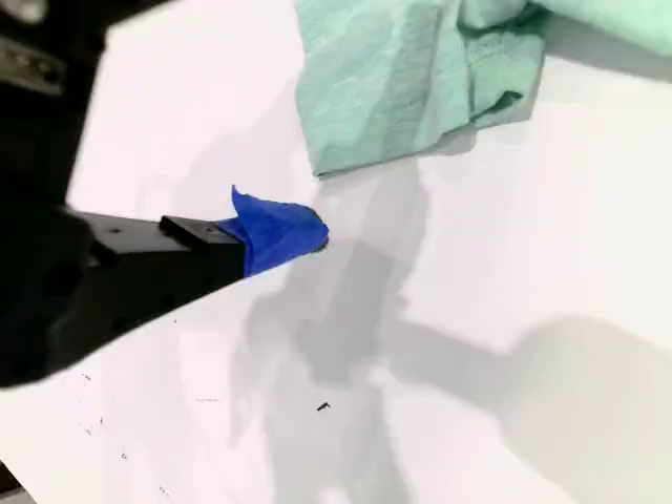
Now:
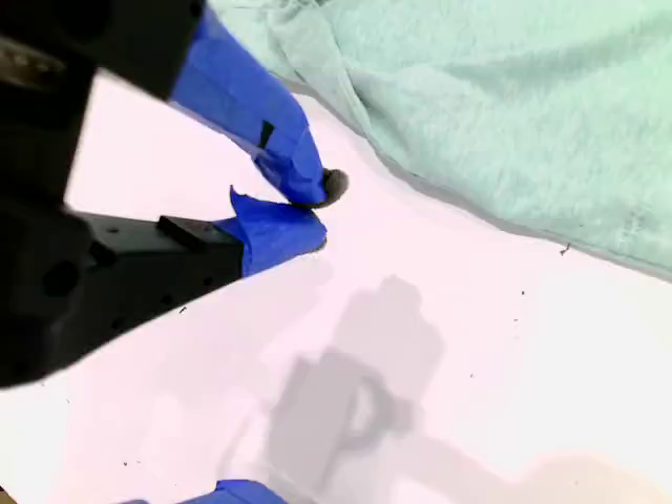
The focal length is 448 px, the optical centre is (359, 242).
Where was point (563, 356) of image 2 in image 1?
out of view
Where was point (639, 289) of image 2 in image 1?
out of view
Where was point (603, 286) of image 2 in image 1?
out of view
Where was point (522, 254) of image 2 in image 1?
out of view
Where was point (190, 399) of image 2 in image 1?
out of view
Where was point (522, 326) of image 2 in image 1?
out of view
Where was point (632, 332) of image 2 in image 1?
out of view
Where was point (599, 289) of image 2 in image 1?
out of view
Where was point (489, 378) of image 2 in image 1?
out of view
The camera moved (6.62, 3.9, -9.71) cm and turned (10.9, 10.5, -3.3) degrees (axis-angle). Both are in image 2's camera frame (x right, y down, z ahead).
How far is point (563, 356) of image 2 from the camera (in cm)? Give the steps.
Match in image 1: out of view, so can't triangulate
Depth ≈ 15.9 cm
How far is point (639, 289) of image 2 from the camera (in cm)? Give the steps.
Match in image 1: out of view, so can't triangulate
Depth ≈ 15.6 cm
